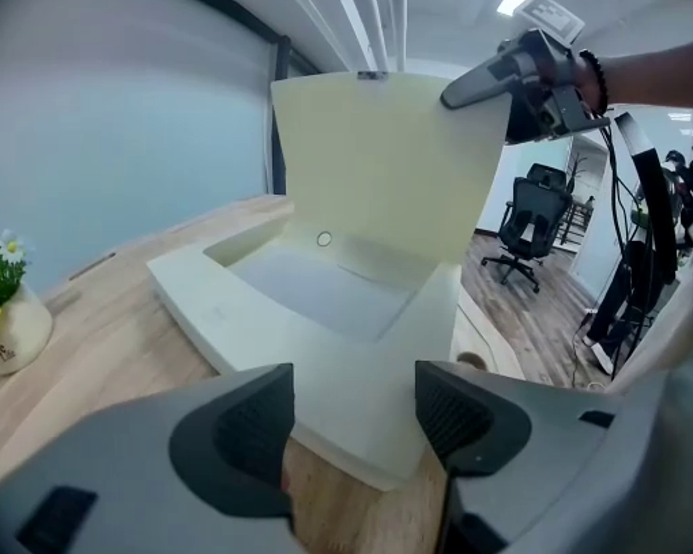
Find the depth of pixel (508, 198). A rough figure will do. around 239 cm
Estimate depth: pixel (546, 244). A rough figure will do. around 129 cm
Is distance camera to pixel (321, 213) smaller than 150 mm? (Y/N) N
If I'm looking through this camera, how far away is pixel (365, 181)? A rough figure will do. around 26 cm
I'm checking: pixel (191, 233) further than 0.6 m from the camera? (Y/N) N
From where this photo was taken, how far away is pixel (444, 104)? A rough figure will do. around 16 cm
